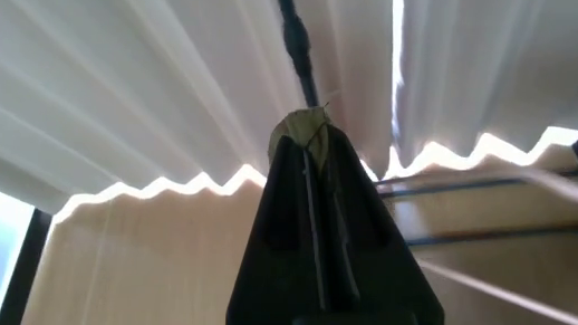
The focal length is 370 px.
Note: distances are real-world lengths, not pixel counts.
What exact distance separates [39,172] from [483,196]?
1.501m

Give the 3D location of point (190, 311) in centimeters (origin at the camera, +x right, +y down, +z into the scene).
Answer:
(-32.8, 49.1, 121.6)

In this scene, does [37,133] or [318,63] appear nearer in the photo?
[318,63]

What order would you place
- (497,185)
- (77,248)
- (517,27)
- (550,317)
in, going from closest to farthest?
(517,27), (550,317), (497,185), (77,248)

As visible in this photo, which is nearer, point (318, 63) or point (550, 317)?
point (318, 63)

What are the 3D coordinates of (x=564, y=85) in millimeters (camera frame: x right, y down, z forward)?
(651, -183, 864)

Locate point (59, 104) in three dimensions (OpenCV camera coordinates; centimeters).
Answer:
(-59.3, -15.1, 93.2)

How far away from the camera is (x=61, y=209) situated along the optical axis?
149.3 cm

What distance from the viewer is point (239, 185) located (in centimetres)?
136.6

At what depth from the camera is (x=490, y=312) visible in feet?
3.312

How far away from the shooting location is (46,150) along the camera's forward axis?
45.64 inches

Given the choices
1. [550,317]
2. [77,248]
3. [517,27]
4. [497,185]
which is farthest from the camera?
[77,248]

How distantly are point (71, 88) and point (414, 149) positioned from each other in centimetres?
96.2

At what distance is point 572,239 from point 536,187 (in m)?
0.171

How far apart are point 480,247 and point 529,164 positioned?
0.314 metres

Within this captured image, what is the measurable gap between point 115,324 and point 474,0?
1404 millimetres

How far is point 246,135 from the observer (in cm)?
104.3

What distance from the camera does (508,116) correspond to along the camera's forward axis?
3.355 ft

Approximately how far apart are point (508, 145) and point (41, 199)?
1.653 meters

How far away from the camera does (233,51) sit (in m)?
0.768

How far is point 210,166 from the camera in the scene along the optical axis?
1.247 metres

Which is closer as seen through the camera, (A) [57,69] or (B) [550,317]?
(A) [57,69]

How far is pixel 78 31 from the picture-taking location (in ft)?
2.285
